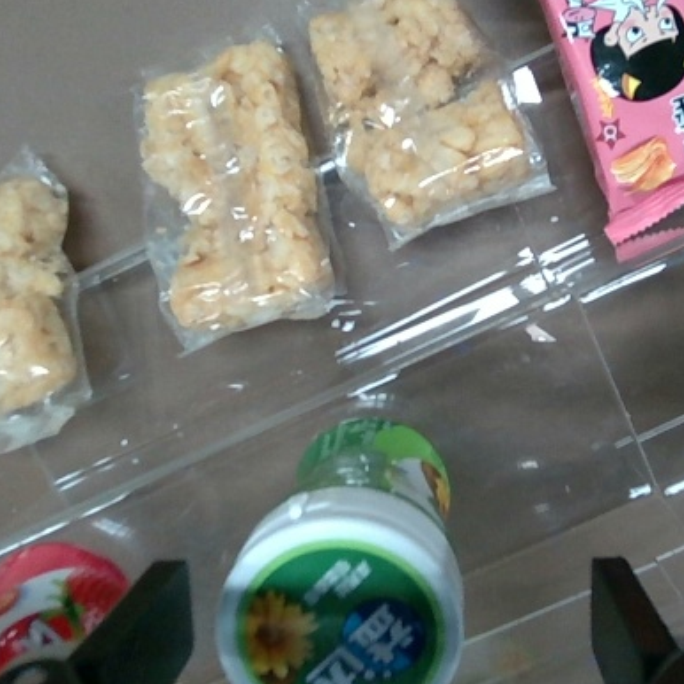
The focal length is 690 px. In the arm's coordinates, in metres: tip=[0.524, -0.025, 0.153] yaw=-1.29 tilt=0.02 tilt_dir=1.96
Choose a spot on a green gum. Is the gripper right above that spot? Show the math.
Green gum: pixel (339, 622)
Spot straight below the gripper: (397, 565)
Gap right in the picture: about -0.013 m
Gap up in the picture: about -0.009 m
Picture right, in the arm's axes = (cos(yaw), sin(yaw)) = (cos(-1.29), sin(-1.29)) = (0.277, -0.961)
Picture up, in the arm's axes = (-sin(yaw), cos(yaw)) = (0.961, 0.277)
Move = gap right * picture right + gap up * picture up = -0.013 * (0.277, -0.961) + (-0.009) * (0.961, 0.277) = (-0.012, 0.010) m
Goal = tip + move = (0.524, -0.025) + (-0.012, 0.010) = (0.512, -0.015) m
Distance to move = sqrt((-0.012)^2 + 0.010^2) = 0.016 m
Lined up (within 0.02 m)? 0.016 < 0.02, so yes
